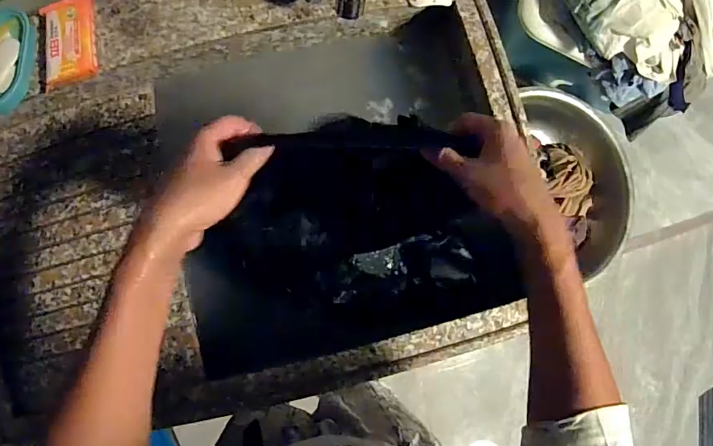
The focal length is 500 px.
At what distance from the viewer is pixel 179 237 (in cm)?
35.8

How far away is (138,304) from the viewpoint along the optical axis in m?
0.34

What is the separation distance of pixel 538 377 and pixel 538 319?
52 mm

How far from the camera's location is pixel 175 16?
595mm

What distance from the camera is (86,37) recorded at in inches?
21.52

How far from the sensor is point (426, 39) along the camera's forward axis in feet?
2.57

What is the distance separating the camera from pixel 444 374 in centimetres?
143.7

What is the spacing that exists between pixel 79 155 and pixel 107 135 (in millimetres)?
53

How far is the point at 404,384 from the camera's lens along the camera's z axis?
146.7cm

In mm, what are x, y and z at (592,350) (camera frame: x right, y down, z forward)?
(197, 102, 370)

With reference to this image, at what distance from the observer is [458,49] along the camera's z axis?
0.78 m

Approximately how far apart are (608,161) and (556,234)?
811 millimetres

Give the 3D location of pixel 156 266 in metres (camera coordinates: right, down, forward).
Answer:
(-0.146, 0.031, 0.343)

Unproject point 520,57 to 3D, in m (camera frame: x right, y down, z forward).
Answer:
(0.383, -0.385, 1.067)

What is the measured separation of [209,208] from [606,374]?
1.162 feet

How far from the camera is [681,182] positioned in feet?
3.91
